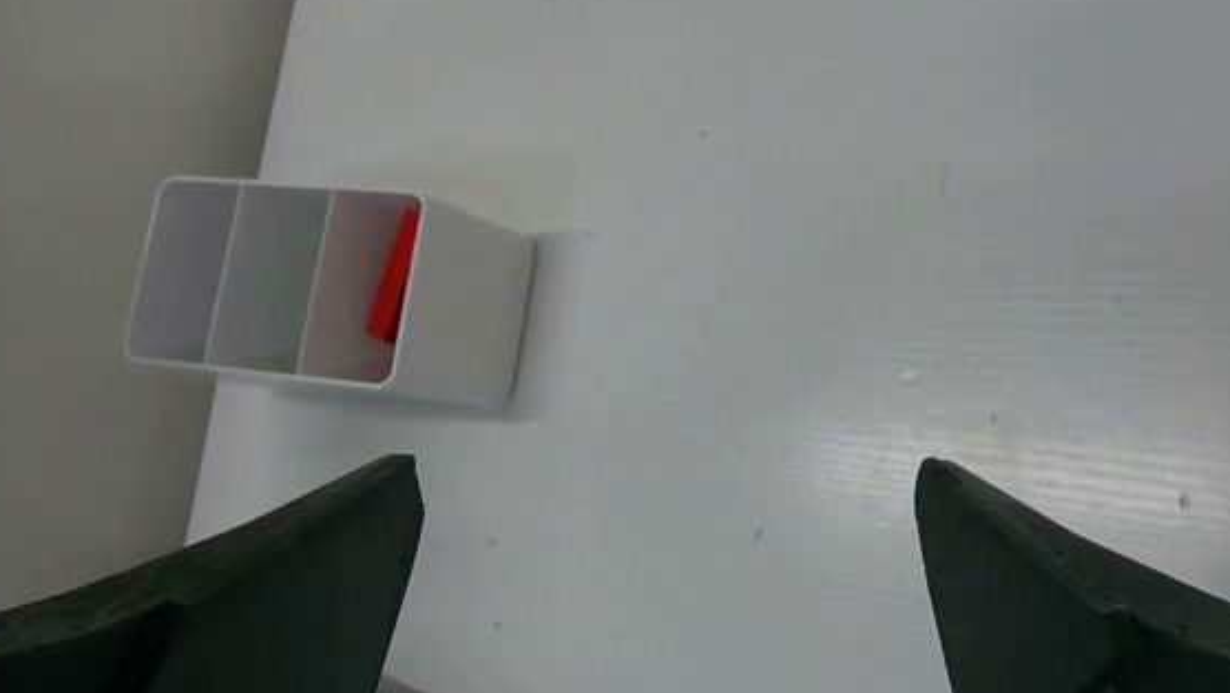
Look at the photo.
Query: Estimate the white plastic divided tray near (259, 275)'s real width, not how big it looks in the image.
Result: Somewhere near 0.095 metres.
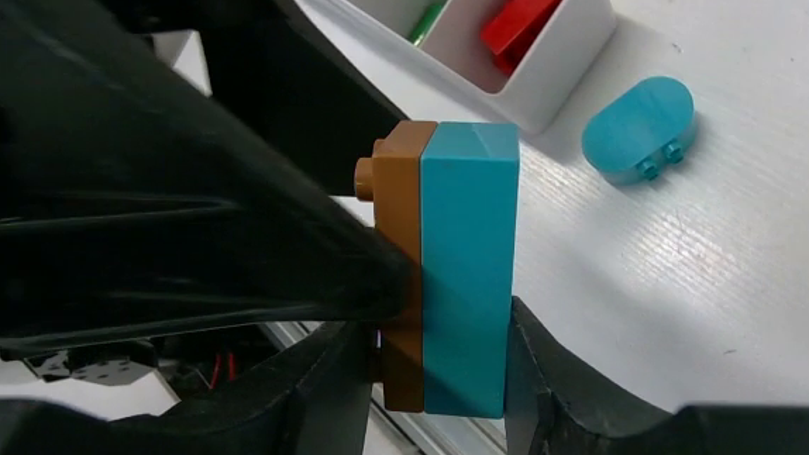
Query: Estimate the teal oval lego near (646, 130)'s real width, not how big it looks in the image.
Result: Somewhere near 0.060 metres.
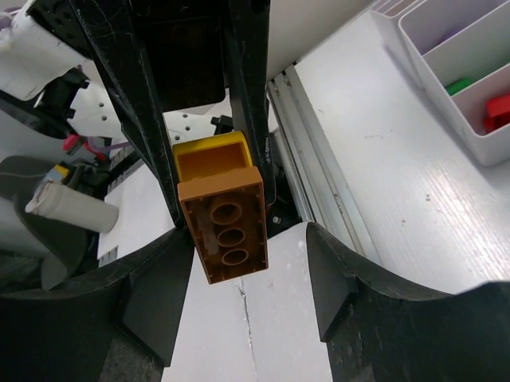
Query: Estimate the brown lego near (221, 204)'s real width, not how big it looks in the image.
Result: Somewhere near 0.030 metres.
